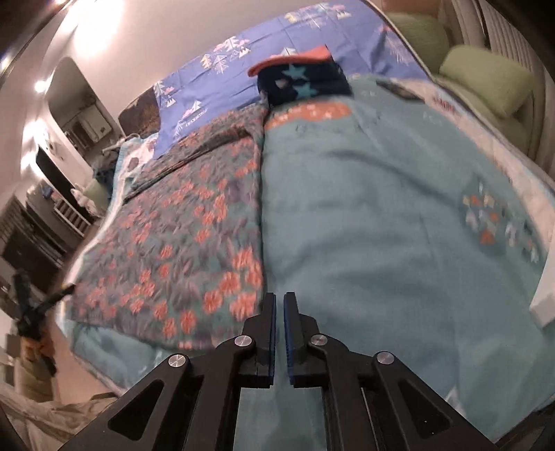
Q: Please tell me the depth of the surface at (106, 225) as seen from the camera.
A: about 92.4 cm
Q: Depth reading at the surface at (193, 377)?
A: about 6.1 cm
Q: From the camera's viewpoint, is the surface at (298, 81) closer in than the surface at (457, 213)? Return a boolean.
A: false
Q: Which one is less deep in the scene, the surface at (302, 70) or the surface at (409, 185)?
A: the surface at (409, 185)
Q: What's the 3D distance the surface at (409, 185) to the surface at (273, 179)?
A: about 13.5 cm
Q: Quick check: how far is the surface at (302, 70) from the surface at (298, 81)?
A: about 2.8 cm
